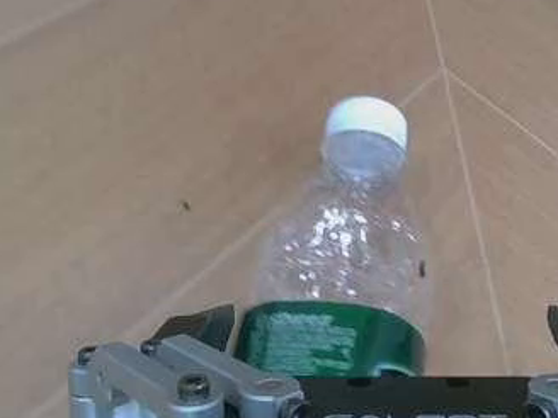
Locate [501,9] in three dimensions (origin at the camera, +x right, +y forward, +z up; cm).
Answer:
(13.2, 37.7, 11.9)

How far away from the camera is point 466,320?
267 mm

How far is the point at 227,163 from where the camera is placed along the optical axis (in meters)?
0.295

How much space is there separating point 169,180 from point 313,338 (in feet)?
0.365

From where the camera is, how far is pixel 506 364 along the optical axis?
25.8 cm

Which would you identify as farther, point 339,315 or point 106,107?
point 106,107

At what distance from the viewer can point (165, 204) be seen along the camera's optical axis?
0.280 metres

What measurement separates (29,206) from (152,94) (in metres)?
0.075

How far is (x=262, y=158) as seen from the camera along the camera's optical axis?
298mm

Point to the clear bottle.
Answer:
[337, 260]

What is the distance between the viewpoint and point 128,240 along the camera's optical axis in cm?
27.0

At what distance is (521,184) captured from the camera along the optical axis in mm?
308

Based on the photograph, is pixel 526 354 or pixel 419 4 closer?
pixel 526 354

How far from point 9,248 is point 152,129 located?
0.076 meters

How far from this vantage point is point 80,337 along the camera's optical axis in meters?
0.247

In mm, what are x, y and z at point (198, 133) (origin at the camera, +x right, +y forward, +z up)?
(-35, 302, 34)

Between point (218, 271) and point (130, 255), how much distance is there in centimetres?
3.4

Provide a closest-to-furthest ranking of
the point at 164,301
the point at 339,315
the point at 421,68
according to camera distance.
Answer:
the point at 339,315 < the point at 164,301 < the point at 421,68
